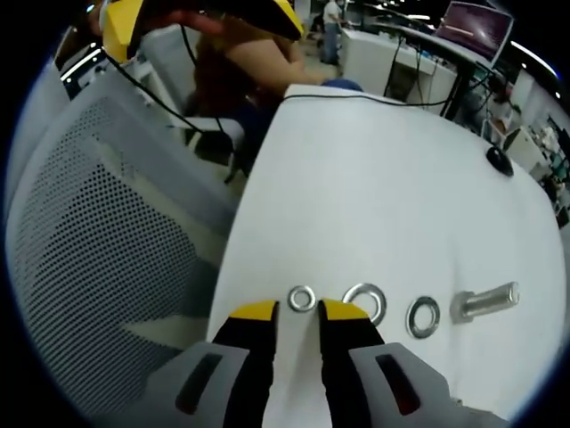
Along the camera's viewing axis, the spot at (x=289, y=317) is 12 centimeters out.
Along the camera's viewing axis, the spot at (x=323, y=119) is 23 centimeters out.
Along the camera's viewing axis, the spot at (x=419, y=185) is 17 centimeters out.
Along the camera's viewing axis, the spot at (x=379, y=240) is 14 centimeters out.
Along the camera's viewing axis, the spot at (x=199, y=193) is 16 centimeters out.
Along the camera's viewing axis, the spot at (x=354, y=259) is 14 centimeters out.
